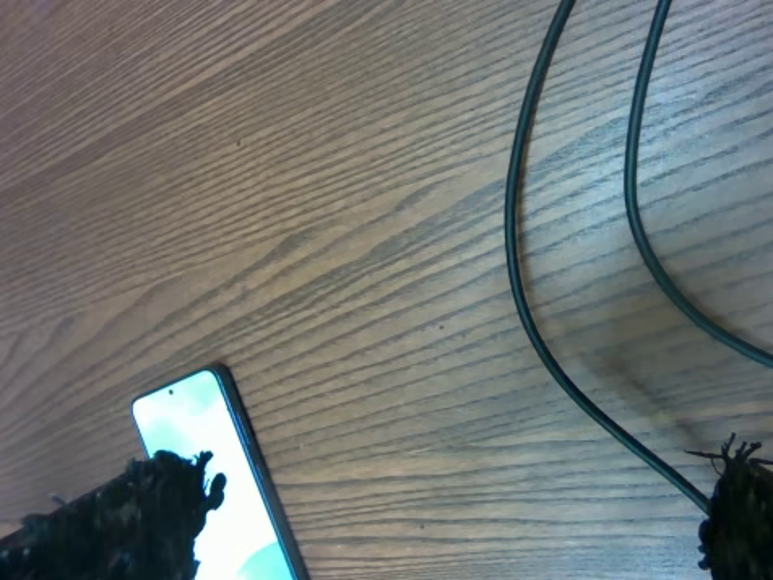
Prompt: how far the phone at 192,416 from gripper fingers
Report lengths in centimetres. Round it.
Response: 25 cm.

